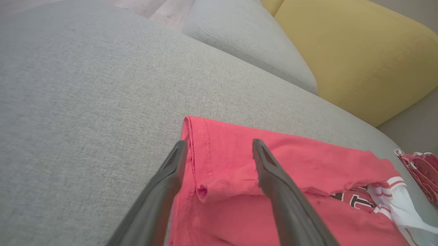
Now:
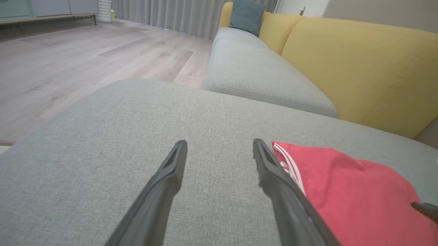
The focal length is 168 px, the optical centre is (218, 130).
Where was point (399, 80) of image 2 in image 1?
[384, 69]
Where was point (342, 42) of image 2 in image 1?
[340, 16]
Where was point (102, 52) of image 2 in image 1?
out of view
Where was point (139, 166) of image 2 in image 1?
[86, 122]
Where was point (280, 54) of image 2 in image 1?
[274, 15]
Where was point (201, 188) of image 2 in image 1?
hidden
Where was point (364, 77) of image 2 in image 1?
[352, 59]
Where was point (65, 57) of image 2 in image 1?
out of view
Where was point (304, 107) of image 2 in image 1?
[289, 79]
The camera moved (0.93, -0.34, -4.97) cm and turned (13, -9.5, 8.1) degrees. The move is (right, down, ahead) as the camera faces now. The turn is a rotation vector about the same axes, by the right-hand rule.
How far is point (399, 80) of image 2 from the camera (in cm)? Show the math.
Match in image 1: (384, 69)
Lens distortion: too large to triangulate
Depth by eye ≈ 52.6 cm
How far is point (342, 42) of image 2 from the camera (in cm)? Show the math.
Match in image 1: (340, 16)
Lens distortion: too large to triangulate
Depth by eye ≈ 79.1 cm
